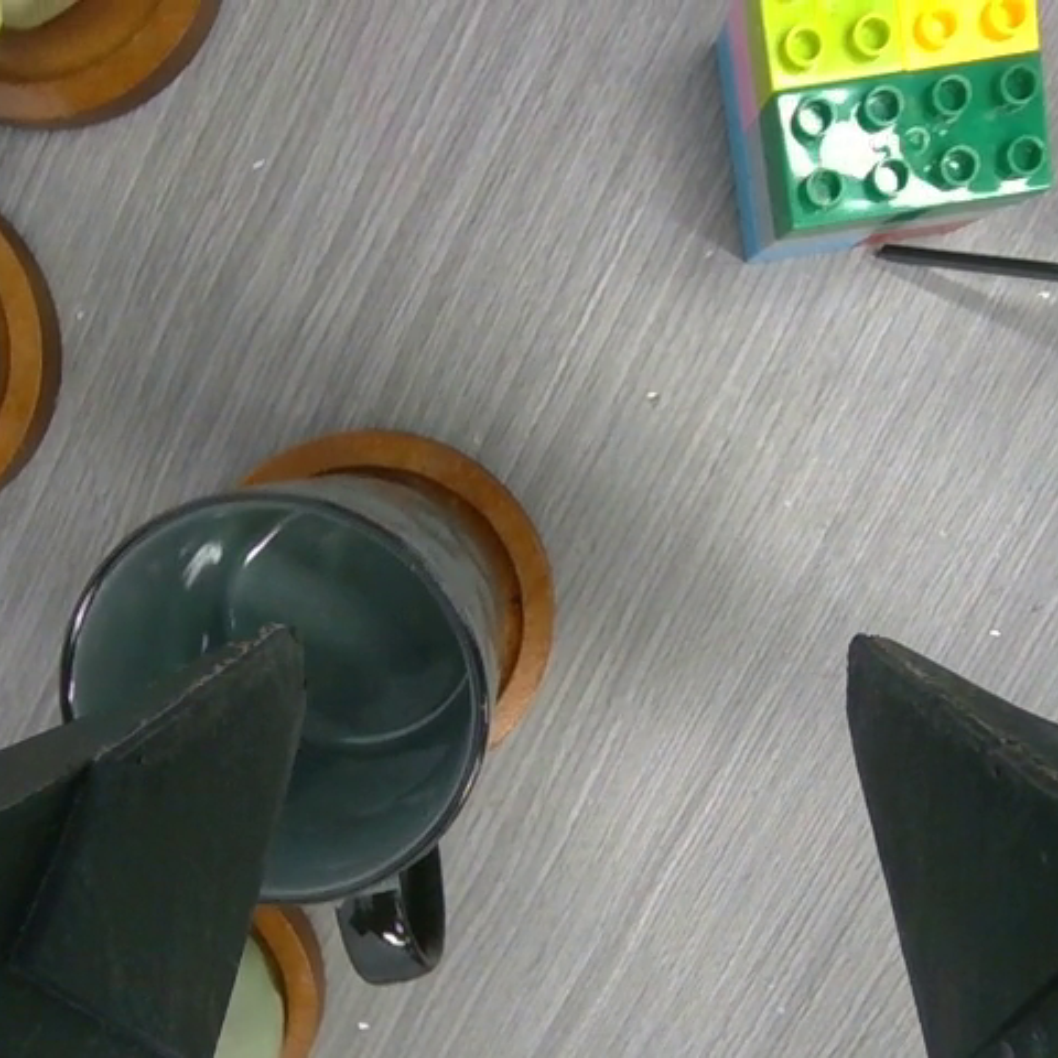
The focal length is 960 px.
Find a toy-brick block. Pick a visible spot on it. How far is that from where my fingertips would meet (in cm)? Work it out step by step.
Where the fingertips would meet: pixel (572, 649), depth ≈ 14.9 cm
Toy-brick block: pixel (902, 144), depth ≈ 22.3 cm
Ahead = object depth - fingertip depth = 22.3 - 14.9 = 7.4 cm
Right of the fingertips ≈ 7.7 cm
Down from the fingertips ≈ -11.0 cm
Straight-line distance = sqrt(ahead^2 + right^2 + down^2) = sqrt(7.4^2 + 7.7^2 + (-11.0)^2) = 15.3 cm
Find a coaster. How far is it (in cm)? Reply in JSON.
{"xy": [384, 452], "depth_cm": 28.0}
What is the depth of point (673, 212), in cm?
28.0
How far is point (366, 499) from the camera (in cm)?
21.2
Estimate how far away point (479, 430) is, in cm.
28.7
